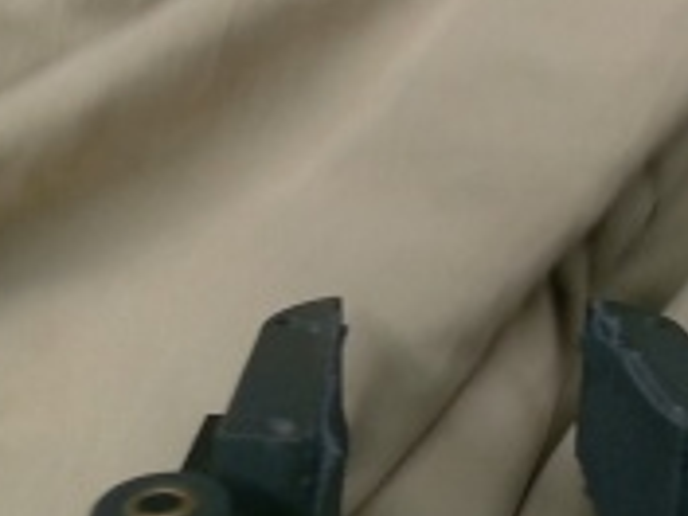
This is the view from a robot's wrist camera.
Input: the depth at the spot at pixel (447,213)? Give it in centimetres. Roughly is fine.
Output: 14 cm
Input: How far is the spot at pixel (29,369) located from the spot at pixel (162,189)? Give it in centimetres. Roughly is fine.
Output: 5 cm
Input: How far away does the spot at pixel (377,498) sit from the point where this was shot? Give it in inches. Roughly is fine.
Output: 5 in
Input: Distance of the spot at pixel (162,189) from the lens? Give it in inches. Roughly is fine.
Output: 7 in
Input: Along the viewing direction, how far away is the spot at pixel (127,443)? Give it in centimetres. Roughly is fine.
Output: 15 cm
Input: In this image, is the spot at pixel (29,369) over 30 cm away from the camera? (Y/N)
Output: N
